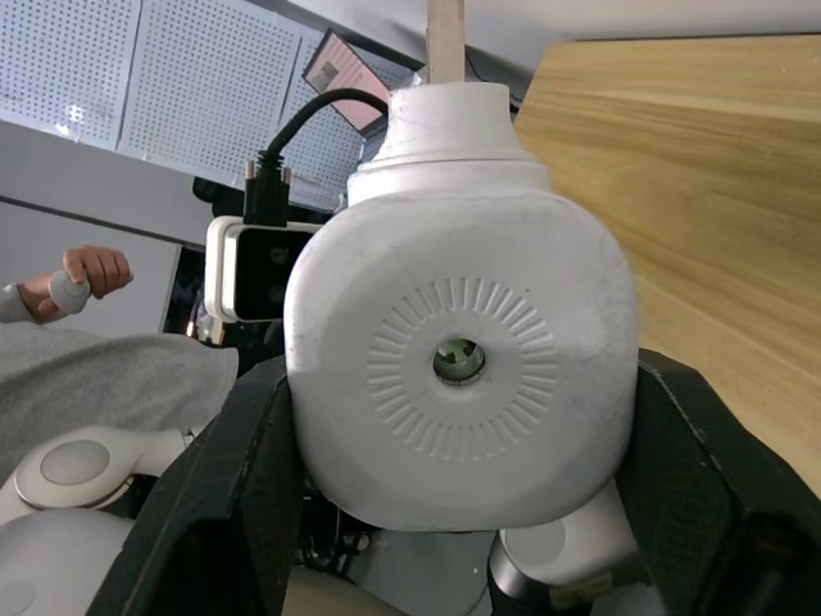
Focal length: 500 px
(1) I need the width of the small white rounded plastic heater at (463,327). No need to be exact. Reply in plain English.
Solution: For the small white rounded plastic heater at (463,327), the width is 55 millimetres.
(2) What's the camera depth reading for the small white rounded plastic heater at (463,327)? No need to be exact. Reply in plain English.
Solution: The estimated depth of the small white rounded plastic heater at (463,327) from the camera is 77 millimetres.
